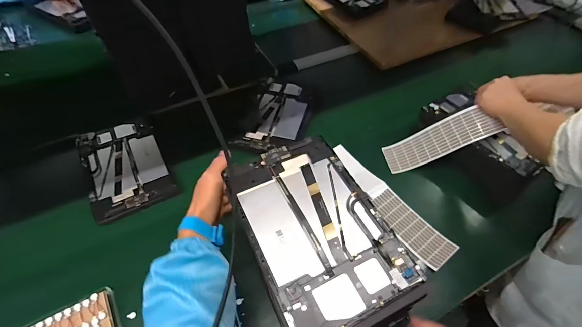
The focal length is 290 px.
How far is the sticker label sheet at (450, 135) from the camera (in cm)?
60.0
